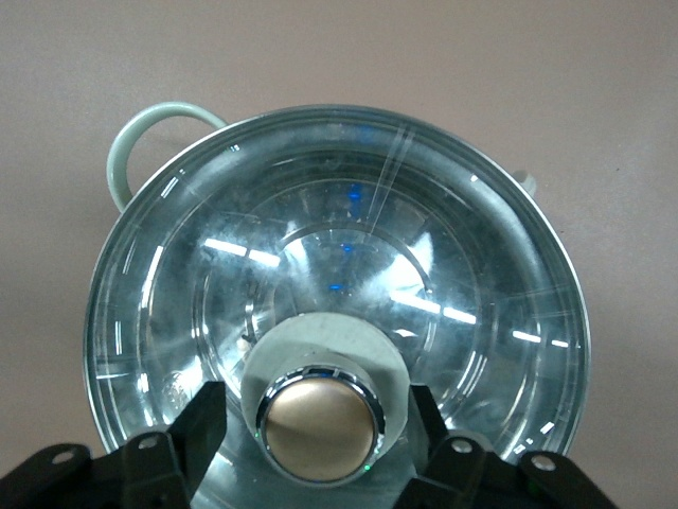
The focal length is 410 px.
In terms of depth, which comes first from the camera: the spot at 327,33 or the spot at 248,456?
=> spot at 248,456
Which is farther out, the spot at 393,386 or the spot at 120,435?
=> spot at 120,435
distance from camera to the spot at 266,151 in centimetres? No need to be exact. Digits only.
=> 19
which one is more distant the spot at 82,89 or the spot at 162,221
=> spot at 82,89
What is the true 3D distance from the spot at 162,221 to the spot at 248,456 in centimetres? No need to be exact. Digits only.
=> 13
